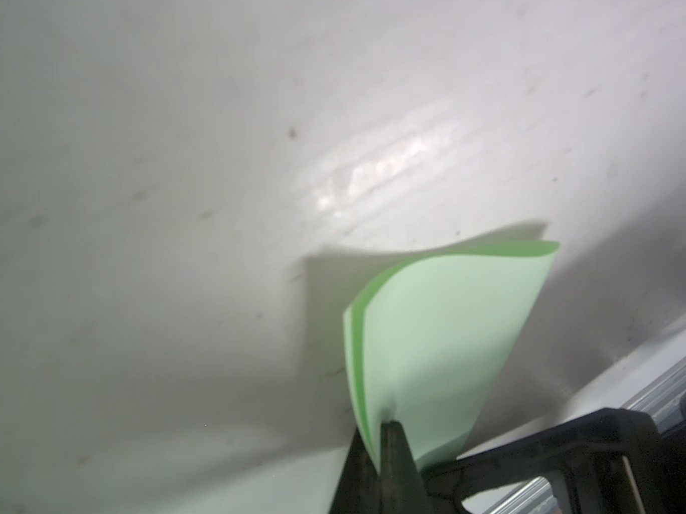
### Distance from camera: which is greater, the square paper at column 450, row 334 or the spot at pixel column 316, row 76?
the square paper at column 450, row 334

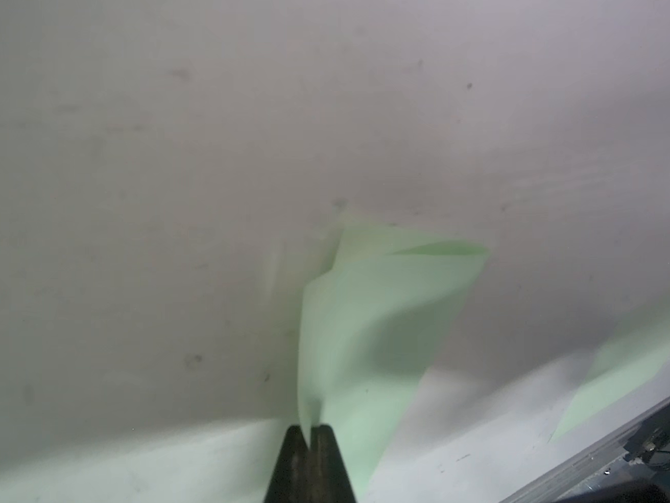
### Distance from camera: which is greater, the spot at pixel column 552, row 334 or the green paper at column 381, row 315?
the spot at pixel column 552, row 334

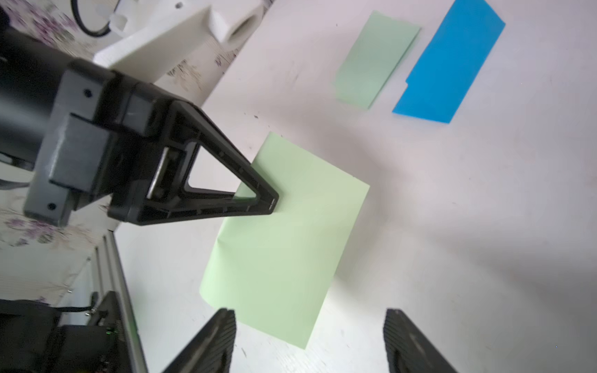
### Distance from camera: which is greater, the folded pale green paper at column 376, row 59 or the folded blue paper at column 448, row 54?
the folded pale green paper

